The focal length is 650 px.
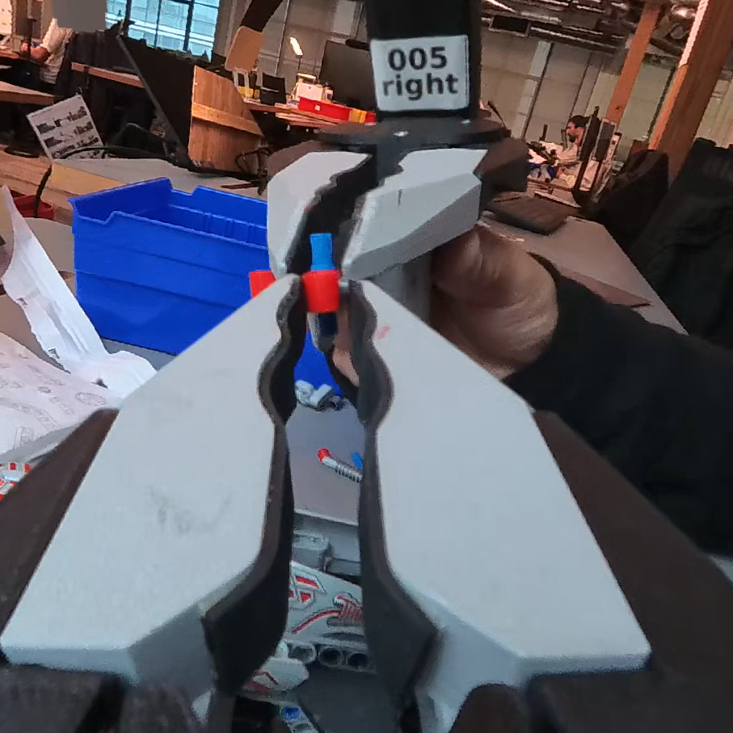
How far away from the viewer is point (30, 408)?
1.129 ft

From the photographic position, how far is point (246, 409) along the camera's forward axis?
9.4 centimetres

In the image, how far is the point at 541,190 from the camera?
12.381 ft

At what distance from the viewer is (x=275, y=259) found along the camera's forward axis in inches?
6.14

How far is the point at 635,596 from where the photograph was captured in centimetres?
7.2

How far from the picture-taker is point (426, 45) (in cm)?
25.8

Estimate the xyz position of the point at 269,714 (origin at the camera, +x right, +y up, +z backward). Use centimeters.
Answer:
(-3.2, -11.1, -21.1)

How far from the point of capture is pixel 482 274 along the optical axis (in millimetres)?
244

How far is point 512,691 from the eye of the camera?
0.064m

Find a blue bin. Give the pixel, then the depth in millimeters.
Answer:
(166, 253), 455 millimeters

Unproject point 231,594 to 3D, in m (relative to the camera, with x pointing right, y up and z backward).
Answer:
(-0.015, -0.024, -0.069)

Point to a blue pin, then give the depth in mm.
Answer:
(320, 248), 148 mm
